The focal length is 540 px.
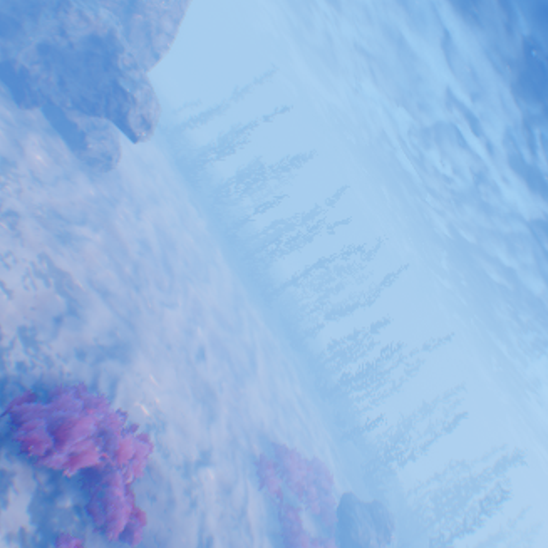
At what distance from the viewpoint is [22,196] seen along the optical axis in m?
12.5

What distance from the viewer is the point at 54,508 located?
27.1 ft

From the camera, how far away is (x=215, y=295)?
75.4ft

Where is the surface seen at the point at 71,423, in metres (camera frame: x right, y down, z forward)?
(-2.75, 2.04, 8.56)

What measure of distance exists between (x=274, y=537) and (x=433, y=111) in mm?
18939

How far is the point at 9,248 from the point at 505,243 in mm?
22240

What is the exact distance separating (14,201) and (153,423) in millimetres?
5362

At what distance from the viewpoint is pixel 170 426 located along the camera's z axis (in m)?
12.7

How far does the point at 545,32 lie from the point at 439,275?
130 ft

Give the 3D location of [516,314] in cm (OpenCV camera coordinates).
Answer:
(1516, 245, 3161)

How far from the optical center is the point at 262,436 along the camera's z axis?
1819 centimetres

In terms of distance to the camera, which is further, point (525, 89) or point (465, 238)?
point (465, 238)

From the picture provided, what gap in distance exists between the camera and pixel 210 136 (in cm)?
6472

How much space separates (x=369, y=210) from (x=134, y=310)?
207 ft

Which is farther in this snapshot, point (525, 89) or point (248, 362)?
point (248, 362)

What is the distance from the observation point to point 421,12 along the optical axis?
61.9 ft

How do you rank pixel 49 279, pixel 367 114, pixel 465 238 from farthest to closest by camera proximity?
pixel 367 114 → pixel 465 238 → pixel 49 279

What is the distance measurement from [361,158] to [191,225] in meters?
31.8

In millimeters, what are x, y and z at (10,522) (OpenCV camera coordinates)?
(-3024, 2890, 7491)

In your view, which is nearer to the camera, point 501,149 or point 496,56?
point 496,56

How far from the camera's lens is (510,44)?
1427 centimetres

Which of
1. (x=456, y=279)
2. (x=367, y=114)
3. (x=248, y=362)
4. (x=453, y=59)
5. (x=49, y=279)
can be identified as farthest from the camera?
(x=456, y=279)

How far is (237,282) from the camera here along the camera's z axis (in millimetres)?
28853
